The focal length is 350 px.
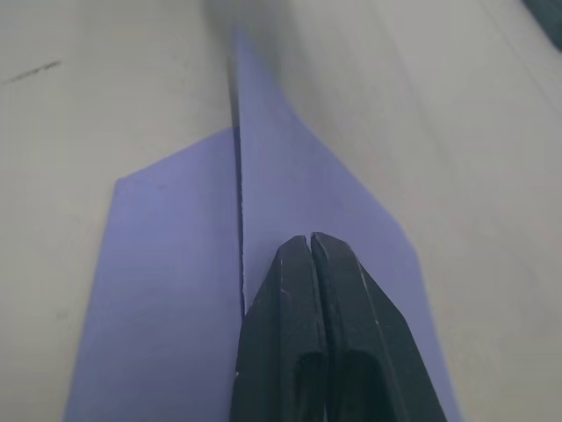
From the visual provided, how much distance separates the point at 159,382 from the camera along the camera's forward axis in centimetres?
7.3

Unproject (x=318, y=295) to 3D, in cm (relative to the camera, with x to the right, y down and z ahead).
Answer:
(0.7, 1.7, 6.7)

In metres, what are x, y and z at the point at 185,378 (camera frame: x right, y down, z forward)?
(-0.021, 0.037, 0.075)

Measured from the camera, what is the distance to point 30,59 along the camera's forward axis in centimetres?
9.7

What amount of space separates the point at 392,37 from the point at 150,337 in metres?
0.218

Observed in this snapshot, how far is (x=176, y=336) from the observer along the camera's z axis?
3.10 inches

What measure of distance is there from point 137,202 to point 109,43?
6.0cm

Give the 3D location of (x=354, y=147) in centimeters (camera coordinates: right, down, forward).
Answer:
(3.2, -2.7, 14.9)

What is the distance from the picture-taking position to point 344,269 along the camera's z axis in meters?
0.072

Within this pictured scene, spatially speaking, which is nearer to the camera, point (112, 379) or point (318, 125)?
point (112, 379)

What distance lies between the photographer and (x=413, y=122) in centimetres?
18.2

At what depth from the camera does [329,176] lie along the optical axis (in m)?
0.131

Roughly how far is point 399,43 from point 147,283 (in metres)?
0.209

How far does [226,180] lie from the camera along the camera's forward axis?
4.07 inches

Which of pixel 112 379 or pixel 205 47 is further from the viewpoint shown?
pixel 205 47

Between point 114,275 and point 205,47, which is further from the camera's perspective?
point 205,47

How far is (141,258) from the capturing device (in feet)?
0.278

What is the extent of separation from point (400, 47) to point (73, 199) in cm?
20.7

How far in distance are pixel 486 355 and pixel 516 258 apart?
0.196 ft

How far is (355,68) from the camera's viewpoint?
0.596 feet

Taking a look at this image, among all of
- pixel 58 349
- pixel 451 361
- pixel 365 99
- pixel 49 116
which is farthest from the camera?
pixel 365 99

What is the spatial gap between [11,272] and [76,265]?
0.012 m

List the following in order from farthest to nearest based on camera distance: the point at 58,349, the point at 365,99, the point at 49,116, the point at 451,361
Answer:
the point at 365,99, the point at 451,361, the point at 49,116, the point at 58,349
